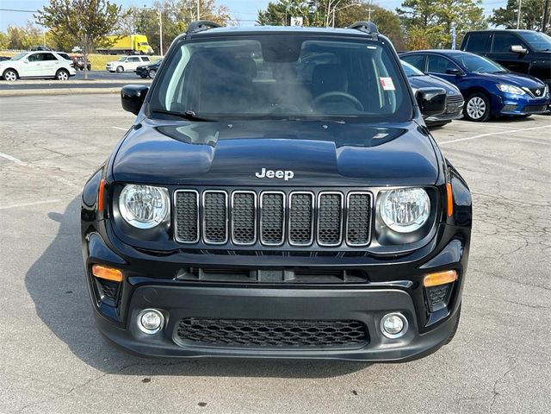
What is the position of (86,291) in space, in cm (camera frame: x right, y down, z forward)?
(-135, 61, 432)

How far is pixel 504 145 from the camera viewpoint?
36.5 feet

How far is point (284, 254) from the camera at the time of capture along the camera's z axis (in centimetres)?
274

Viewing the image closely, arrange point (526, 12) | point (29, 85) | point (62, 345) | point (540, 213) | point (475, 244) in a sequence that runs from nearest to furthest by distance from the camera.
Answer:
1. point (62, 345)
2. point (475, 244)
3. point (540, 213)
4. point (29, 85)
5. point (526, 12)

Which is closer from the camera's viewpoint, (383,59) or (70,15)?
(383,59)

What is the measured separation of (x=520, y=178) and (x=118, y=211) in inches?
276

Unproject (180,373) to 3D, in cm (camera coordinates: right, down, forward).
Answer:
(-51, 90, 327)

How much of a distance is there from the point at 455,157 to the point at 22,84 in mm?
24486

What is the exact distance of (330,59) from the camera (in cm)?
425

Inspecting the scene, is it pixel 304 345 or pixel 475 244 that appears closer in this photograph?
pixel 304 345

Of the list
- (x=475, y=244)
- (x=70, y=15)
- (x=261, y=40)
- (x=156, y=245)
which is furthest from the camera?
(x=70, y=15)

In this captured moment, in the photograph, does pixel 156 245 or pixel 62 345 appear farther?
pixel 62 345

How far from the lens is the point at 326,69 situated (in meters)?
4.18

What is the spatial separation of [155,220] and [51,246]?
9.63ft

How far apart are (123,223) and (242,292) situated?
0.67m

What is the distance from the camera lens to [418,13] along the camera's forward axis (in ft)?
223

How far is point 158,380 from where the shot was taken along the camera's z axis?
10.5ft

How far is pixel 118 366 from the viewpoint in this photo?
10.9 ft

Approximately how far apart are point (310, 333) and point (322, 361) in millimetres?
139

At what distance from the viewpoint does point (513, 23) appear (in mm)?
69688

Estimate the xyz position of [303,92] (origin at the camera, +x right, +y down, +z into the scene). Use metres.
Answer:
(0.19, -0.76, 4.04)

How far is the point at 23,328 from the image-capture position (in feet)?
12.4

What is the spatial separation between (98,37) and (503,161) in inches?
1399
